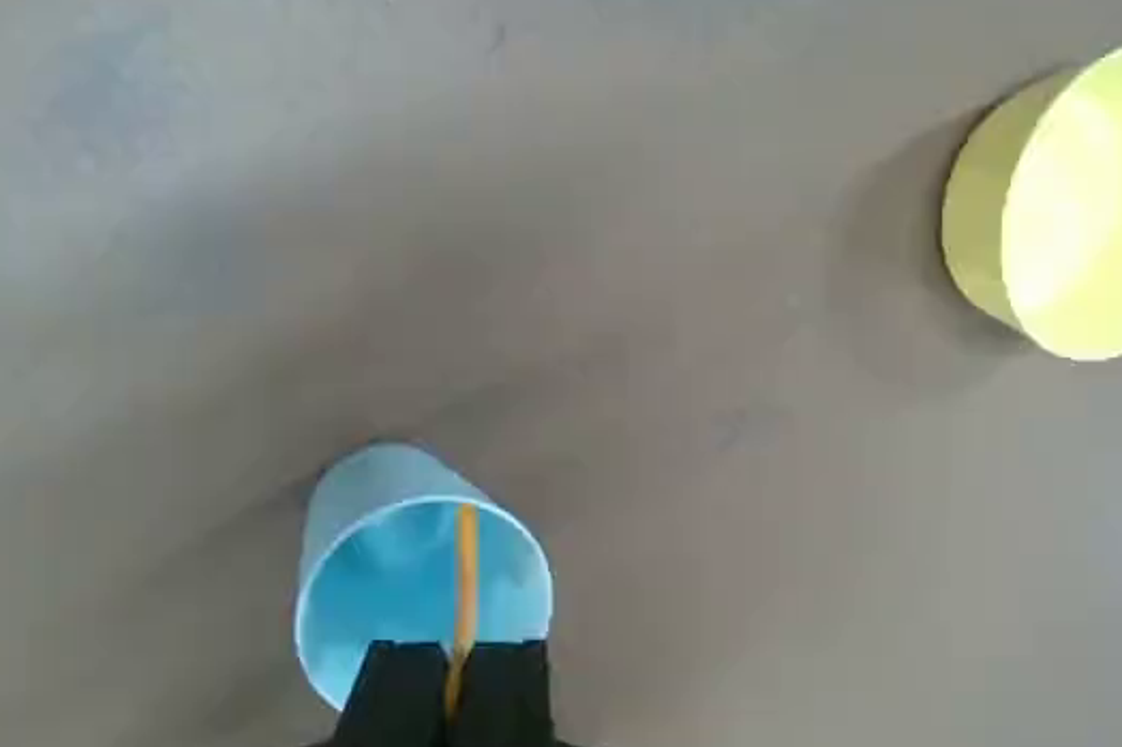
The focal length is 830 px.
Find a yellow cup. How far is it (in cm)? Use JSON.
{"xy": [1069, 183], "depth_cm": 35.5}
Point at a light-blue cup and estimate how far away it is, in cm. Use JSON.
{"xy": [380, 544], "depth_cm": 31.7}
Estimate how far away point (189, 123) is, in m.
0.260
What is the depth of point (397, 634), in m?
0.295
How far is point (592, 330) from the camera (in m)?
0.318
